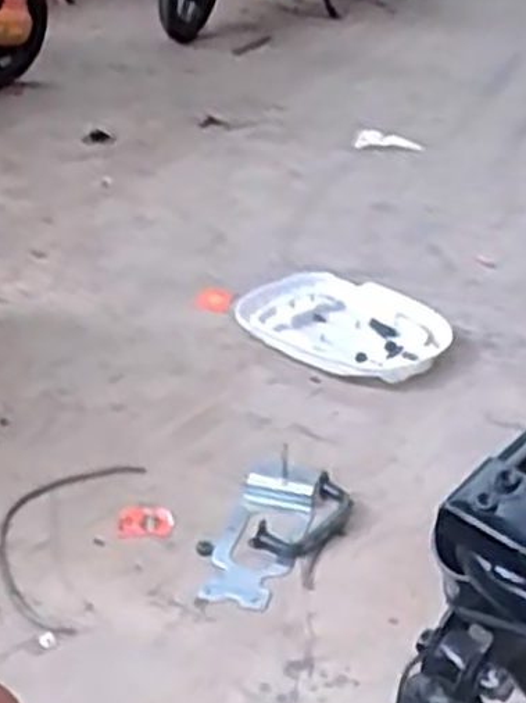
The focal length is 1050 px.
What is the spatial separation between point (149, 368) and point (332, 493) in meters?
0.444

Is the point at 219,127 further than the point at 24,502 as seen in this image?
Yes

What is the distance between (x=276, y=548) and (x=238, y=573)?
0.062m

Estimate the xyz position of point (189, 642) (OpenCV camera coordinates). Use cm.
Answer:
(-8.3, 32.9, 116.8)

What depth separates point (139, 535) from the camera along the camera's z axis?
1.327 metres

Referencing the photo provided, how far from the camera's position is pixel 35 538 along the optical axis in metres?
1.304

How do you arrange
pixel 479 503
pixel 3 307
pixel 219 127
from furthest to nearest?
pixel 219 127, pixel 3 307, pixel 479 503

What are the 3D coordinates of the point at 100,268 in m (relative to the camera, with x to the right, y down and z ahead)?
(-0.305, -0.153, 2.017)

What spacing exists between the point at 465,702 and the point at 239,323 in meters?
1.314

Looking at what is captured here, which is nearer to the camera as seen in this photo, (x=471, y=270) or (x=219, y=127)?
(x=471, y=270)

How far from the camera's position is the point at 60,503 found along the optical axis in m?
1.364

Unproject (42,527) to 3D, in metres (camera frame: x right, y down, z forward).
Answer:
(-0.277, 0.222, 1.321)

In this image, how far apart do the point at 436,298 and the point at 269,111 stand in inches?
44.13

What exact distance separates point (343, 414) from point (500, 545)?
1.175m

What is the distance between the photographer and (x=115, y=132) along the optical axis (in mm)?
2513

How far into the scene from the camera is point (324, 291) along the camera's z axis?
1.834 m

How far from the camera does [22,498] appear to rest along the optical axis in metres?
1.376

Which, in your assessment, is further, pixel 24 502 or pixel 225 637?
pixel 24 502

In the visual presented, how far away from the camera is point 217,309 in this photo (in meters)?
1.835

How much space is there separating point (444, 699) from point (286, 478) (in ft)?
3.049

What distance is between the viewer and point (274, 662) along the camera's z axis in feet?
3.721

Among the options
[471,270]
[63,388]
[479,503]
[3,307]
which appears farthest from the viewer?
[471,270]

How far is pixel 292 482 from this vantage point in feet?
4.589
